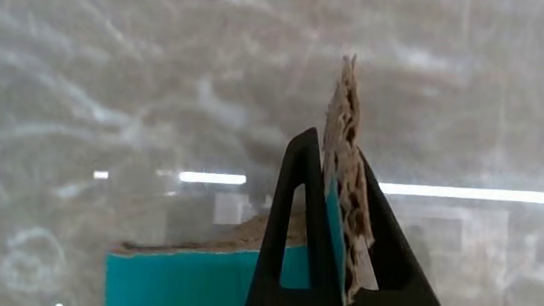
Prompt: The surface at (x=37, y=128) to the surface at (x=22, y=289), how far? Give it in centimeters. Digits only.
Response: 4.8

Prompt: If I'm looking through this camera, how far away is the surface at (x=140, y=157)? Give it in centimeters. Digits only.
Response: 14.2

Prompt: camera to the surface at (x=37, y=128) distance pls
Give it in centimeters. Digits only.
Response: 14.2

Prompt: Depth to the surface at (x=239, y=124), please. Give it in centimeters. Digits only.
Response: 14.2

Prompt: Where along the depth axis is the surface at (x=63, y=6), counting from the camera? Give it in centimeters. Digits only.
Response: 14.4

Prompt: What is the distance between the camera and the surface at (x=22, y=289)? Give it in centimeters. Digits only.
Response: 13.9

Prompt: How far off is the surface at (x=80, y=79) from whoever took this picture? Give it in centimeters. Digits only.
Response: 14.3

